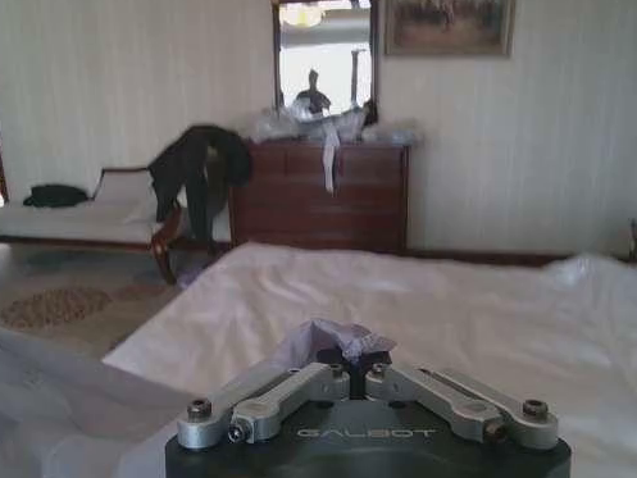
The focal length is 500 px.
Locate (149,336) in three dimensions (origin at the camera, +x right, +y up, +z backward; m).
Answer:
(-0.384, -0.222, -1.141)

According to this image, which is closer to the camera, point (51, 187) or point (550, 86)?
point (550, 86)

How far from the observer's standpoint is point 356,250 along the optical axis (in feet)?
10.592

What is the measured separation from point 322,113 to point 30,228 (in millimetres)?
2126

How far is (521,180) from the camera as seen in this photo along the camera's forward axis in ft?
11.158

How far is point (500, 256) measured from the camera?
138.18 inches

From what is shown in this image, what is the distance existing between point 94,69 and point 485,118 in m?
2.893

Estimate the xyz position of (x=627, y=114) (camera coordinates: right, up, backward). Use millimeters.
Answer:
(1976, 796, -3164)

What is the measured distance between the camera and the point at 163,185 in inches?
121.29

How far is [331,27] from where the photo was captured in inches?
131.25

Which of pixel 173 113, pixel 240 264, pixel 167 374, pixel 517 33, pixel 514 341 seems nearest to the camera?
pixel 167 374

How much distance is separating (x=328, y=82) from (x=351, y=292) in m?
2.364

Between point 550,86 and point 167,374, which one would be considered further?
point 550,86

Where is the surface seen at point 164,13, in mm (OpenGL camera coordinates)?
(-1099, 1614, -3589)

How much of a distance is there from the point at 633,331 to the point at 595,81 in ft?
8.700

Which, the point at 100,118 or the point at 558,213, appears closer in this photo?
the point at 558,213

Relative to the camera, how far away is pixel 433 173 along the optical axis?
3.506 metres

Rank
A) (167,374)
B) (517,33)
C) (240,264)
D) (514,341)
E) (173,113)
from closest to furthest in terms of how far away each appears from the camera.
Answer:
(167,374) → (514,341) → (240,264) → (517,33) → (173,113)

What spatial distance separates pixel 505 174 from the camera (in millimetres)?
3415

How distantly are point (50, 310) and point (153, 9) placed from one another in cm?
220.8

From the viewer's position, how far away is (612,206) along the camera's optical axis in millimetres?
3329

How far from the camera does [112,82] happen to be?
3.807 metres

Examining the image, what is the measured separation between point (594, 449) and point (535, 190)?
293.1 centimetres
